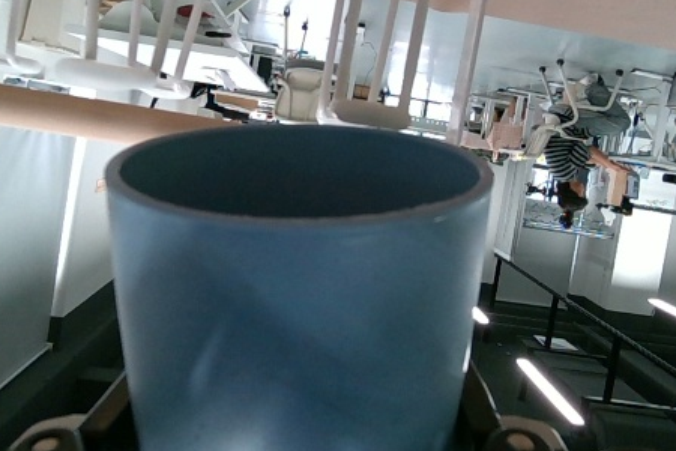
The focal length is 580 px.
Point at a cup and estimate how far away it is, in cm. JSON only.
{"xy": [301, 310], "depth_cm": 9.1}
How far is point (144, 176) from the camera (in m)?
0.120
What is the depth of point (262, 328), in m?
0.091
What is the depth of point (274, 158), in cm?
14.2
